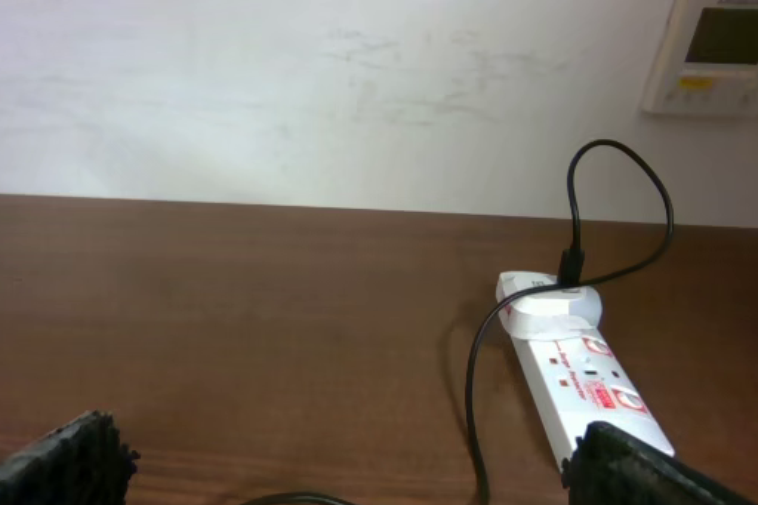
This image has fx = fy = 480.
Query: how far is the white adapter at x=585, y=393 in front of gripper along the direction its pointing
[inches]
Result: 7.0 inches
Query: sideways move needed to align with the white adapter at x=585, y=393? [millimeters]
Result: 151 millimeters right
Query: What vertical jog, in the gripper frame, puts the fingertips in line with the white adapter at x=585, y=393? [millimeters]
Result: 134 millimeters down
